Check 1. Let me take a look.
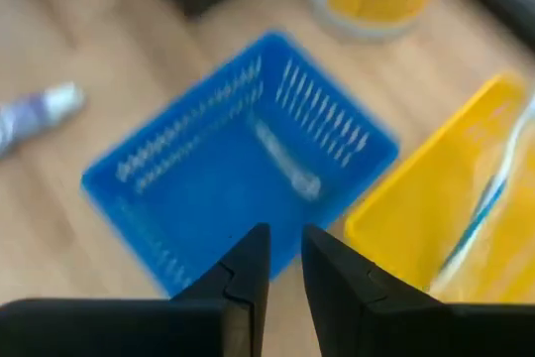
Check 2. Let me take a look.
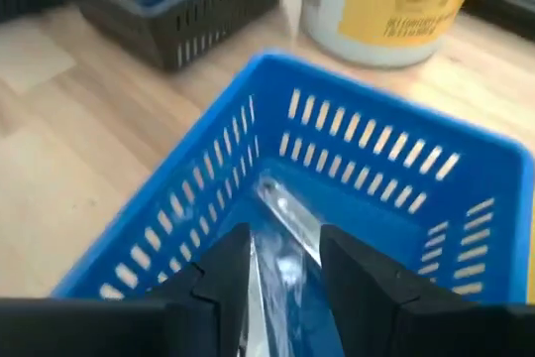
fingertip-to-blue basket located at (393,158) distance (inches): 2.6
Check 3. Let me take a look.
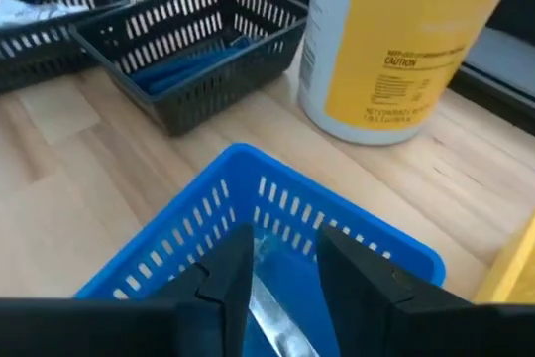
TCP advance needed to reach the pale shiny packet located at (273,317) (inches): 1.1
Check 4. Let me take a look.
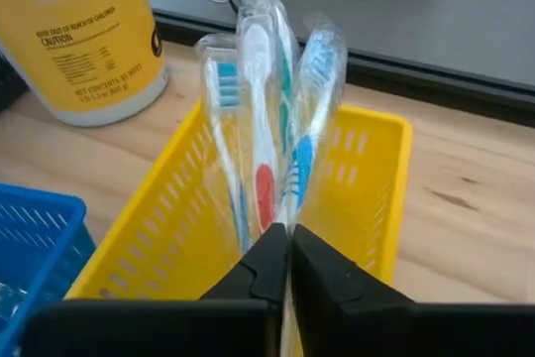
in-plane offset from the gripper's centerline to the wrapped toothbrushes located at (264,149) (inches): left: 0.4, up: 0.7
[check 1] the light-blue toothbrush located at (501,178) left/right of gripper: right
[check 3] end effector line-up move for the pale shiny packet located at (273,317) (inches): left: 0.2, down: 2.5
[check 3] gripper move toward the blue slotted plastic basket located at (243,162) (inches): left: 0.8, up: 0.2, forward: 2.5
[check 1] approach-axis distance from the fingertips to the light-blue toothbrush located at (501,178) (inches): 3.4
